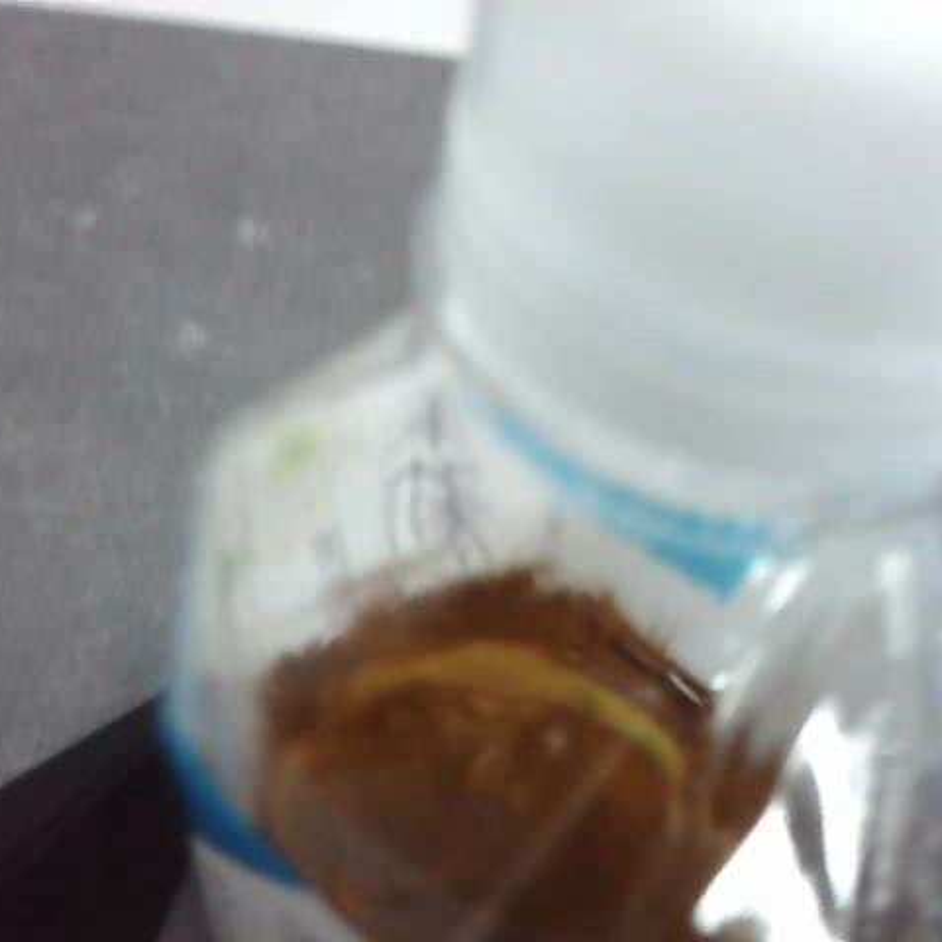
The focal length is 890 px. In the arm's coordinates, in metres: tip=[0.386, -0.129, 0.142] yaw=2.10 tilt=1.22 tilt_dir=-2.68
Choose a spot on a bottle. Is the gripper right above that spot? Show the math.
Bottle: pixel (523, 746)
Spot straight below the gripper: (484, 841)
Error right in the image ≈ 0.009 m
Error up in the image ≈ 0.025 m
Image right, in the arm's axes = (cos(yaw), sin(yaw)) = (cos(2.10), sin(2.10)) = (-0.505, 0.863)
Image up, in the arm's axes = (-sin(yaw), cos(yaw)) = (-0.863, -0.505)
Move = error right × image right + error up × image up = 0.009 × (-0.505, 0.863) + 0.025 × (-0.863, -0.505) = (-0.026, -0.005) m
Goal = tip + move = (0.386, -0.129) + (-0.026, -0.005) = (0.360, -0.134) m
Distance to move = √((-0.026)² + (-0.005)²) = 0.026 m
Lined up (within 0.02 m)? 0.026 ≥ 0.02, so no
